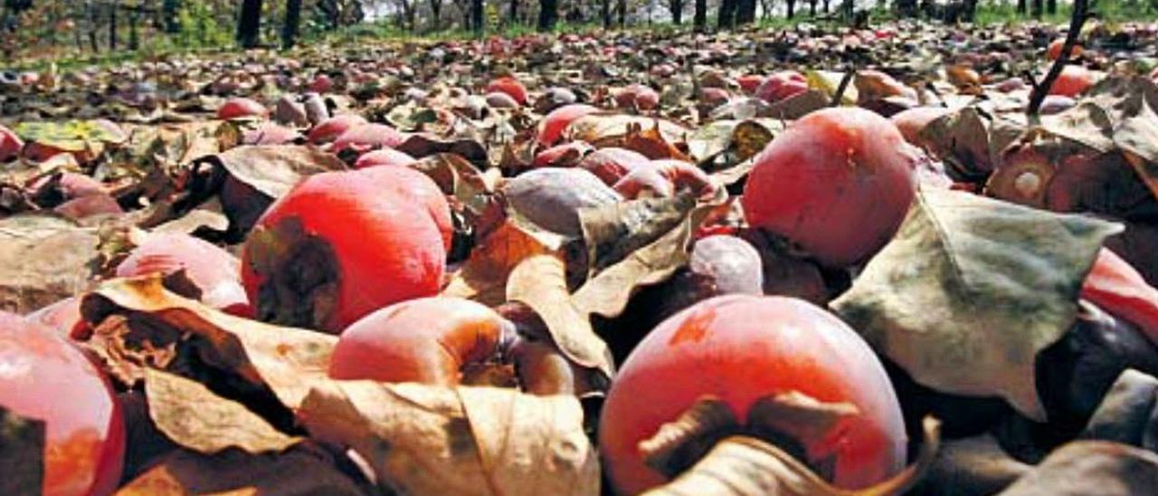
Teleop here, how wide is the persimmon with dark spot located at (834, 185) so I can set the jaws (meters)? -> 0.063 m or so.
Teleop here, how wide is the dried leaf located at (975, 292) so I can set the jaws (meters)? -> 0.074 m or so.
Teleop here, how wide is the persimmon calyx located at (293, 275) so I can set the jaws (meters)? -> 0.038 m or so.
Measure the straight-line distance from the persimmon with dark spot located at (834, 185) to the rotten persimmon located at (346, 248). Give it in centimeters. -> Close to 16.9 cm.
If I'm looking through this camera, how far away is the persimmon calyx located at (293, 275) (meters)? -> It's roughly 0.707 m from the lens.
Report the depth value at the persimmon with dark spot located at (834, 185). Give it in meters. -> It's 0.706 m away.
